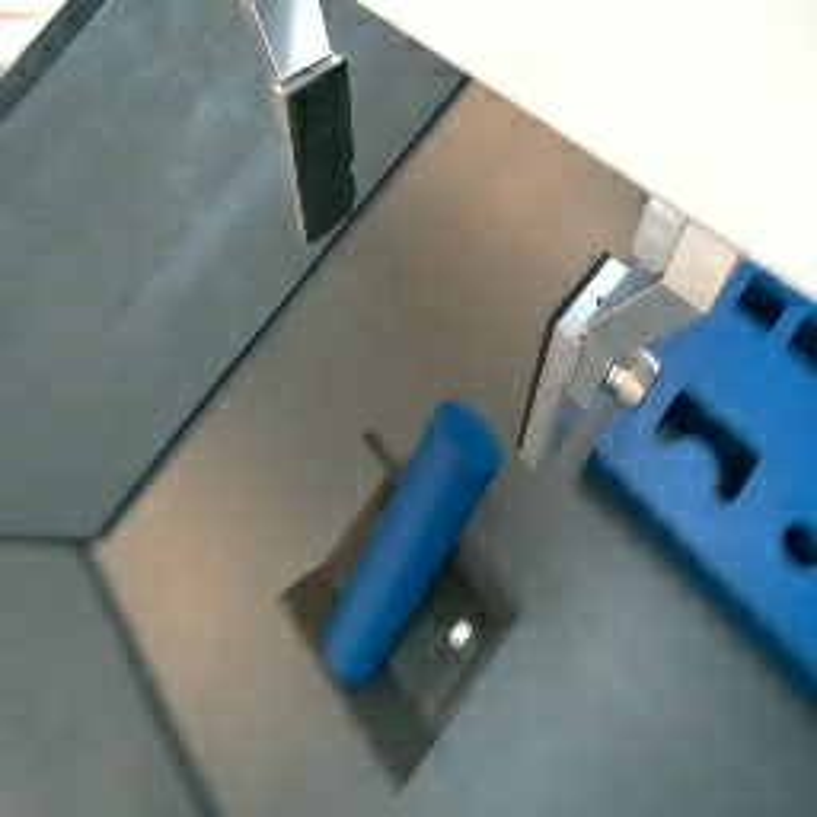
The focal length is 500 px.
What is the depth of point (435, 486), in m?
0.252
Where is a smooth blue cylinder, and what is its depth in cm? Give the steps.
Pixel: (457, 454)
Opposite edges: (377, 530), (442, 565)
Apparent size = sqrt((442 - 377)**2 + (565 - 530)**2) = 74 px
True size ~ 3.9 cm
Depth = focal length * true size / apparent size = 500 * 3.9 / 74 = 26.4 cm
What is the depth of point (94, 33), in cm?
35.4
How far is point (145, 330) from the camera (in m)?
0.399
